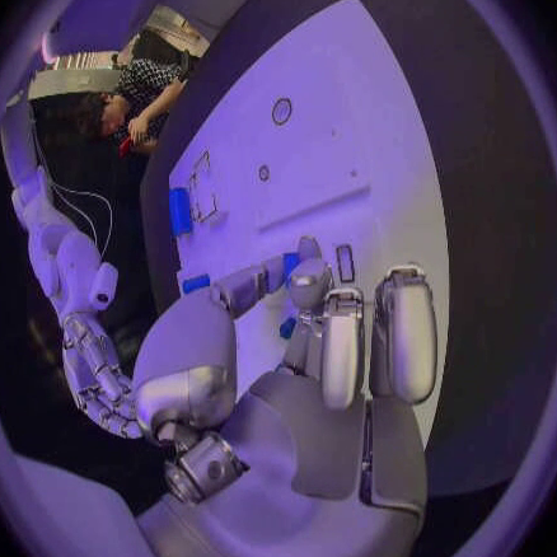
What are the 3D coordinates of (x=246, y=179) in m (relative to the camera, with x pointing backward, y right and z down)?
(-0.170, -0.034, -0.084)

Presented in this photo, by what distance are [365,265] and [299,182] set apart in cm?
7.5

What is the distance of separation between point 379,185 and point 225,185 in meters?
0.167

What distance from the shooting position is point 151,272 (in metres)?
0.466

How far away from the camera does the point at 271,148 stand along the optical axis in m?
0.144

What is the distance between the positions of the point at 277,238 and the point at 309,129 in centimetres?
8.4

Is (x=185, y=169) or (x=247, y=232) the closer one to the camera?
(x=247, y=232)

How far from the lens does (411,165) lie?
90 mm

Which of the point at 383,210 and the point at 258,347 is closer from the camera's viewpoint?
the point at 383,210

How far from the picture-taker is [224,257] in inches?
8.29

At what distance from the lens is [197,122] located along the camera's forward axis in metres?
0.231

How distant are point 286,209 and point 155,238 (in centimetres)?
43.9

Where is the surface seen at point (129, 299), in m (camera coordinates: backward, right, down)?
(-0.614, -0.687, 0.083)

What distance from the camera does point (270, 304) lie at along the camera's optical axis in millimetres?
181

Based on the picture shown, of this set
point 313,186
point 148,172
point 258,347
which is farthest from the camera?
point 148,172

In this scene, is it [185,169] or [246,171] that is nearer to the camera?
[246,171]

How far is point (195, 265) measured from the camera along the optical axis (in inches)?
10.18

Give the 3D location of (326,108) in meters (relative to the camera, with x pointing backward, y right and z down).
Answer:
(-0.110, 0.039, -0.109)

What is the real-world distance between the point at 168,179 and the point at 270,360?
1.231 feet

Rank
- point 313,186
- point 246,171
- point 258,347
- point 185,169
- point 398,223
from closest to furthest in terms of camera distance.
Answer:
point 398,223 < point 313,186 < point 246,171 < point 258,347 < point 185,169

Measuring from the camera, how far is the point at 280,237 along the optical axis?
0.159 meters

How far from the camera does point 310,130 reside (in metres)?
0.120

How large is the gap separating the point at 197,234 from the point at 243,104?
16.3 centimetres
